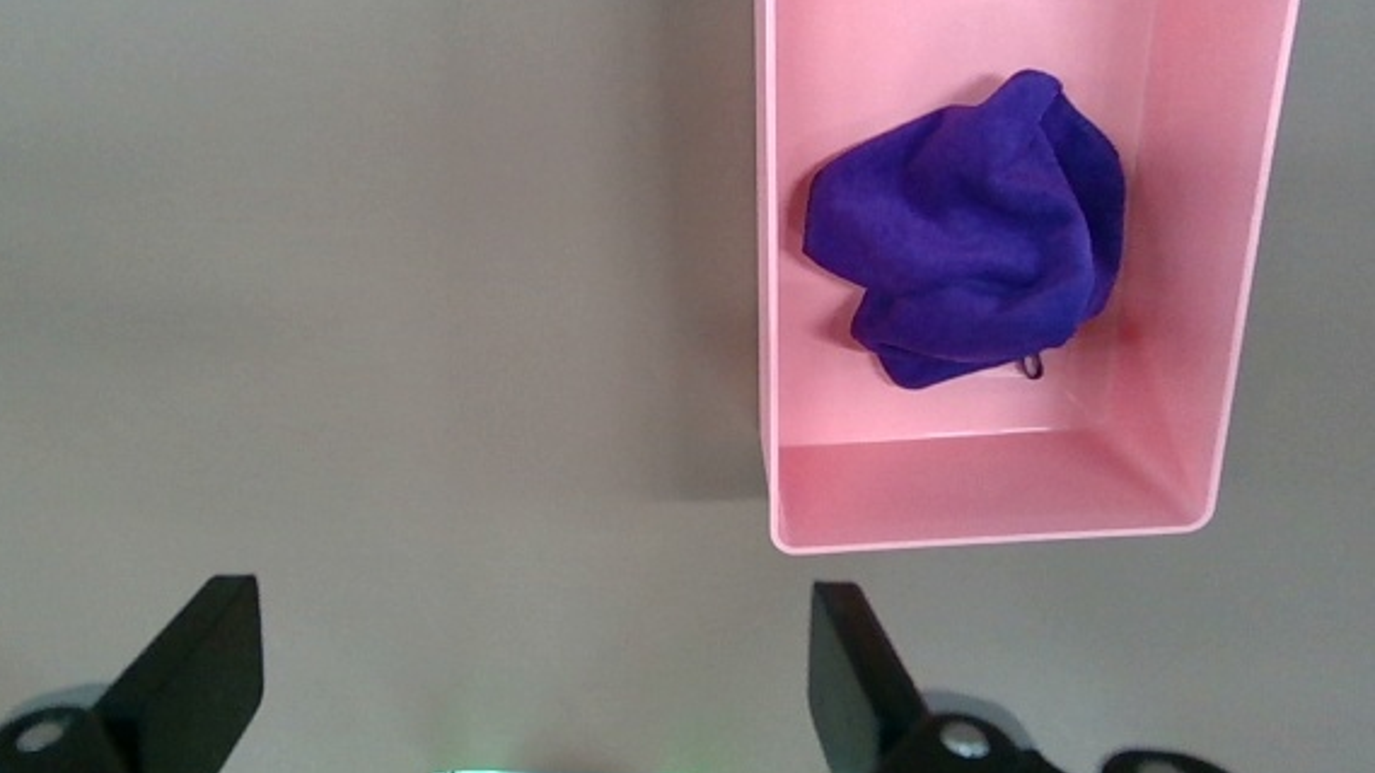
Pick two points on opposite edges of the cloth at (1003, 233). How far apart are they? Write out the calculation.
True span ~ 15.8 cm
Endpoints: (864, 297), (1124, 179)
Apparent span = sqrt((1124 - 864)**2 + (297 - 179)**2) = 286 px
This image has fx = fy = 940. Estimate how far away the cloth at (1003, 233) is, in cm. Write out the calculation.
Depth = focal length * true span / apparent span = 940 * 15.8 / 286 = 51.9 cm
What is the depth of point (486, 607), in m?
0.64
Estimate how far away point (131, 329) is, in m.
0.57
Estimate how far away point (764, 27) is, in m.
0.45
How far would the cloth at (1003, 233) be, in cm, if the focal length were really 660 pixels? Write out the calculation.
Depth = focal length * true span / apparent span = 660 * 15.8 / 286 = 36.5 cm
